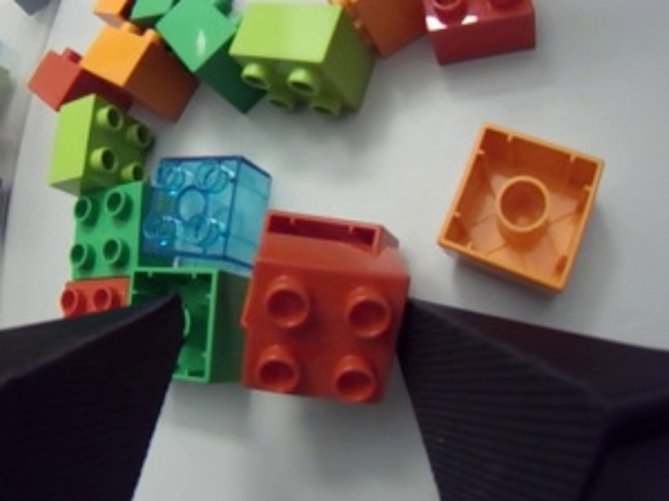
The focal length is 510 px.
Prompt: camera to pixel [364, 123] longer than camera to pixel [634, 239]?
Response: yes

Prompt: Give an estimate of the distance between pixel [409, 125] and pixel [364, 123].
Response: about 0.6in

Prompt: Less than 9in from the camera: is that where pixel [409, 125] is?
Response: yes

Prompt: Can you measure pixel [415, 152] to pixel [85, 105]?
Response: about 4.4in

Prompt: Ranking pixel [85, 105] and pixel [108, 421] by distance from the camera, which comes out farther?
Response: pixel [85, 105]

